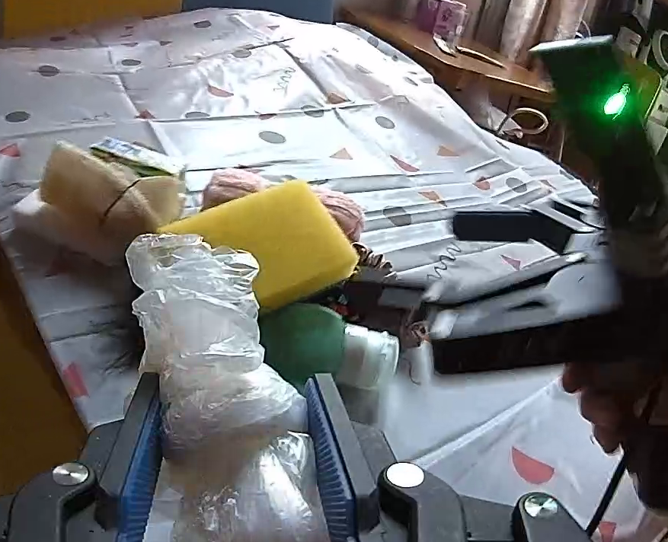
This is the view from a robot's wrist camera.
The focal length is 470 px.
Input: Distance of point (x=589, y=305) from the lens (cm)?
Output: ~13.4 centimetres
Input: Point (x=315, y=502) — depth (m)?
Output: ~0.101 metres
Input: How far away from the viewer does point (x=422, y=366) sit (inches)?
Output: ~12.3 inches
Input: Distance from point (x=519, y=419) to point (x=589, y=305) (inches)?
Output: ~7.7 inches
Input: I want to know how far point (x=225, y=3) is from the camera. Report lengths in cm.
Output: ~87.0 centimetres
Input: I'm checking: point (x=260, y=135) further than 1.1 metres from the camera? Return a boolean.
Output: false
